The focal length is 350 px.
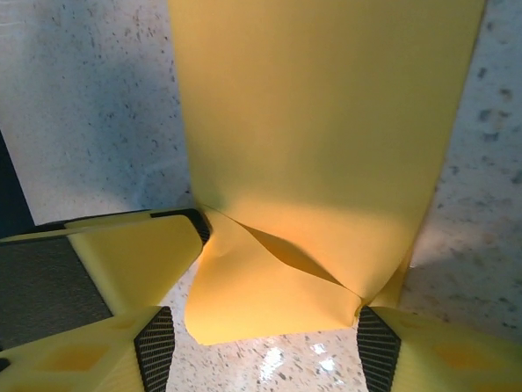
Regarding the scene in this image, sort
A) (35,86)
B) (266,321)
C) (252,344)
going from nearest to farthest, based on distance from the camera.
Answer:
(266,321)
(252,344)
(35,86)

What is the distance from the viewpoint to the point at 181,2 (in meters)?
0.118

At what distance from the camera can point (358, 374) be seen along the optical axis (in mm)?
112

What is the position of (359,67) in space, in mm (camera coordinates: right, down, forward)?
(23, -30, 80)

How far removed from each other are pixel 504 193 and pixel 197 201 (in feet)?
0.367

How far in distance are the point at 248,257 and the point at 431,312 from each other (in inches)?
2.61

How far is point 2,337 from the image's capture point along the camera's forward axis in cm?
9.6

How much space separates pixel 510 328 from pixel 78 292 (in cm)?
10.8

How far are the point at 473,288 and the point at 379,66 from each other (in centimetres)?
5.4

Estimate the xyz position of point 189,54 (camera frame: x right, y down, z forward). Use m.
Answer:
(-0.026, -0.051, 0.124)

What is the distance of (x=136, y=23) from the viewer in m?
0.146

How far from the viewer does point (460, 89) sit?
0.219 feet

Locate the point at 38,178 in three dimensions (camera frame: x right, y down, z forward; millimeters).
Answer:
(-275, -21, 420)

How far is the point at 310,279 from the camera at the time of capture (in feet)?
0.366

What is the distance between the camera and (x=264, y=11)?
0.095 meters

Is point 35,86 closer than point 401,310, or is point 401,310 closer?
point 401,310

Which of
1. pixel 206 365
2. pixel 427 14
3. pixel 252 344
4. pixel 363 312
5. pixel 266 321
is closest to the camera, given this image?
pixel 427 14

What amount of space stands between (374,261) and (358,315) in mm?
21

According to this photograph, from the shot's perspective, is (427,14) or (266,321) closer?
(427,14)

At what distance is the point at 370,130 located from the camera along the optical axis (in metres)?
0.083

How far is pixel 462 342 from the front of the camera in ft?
0.224

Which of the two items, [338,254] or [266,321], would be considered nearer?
[338,254]
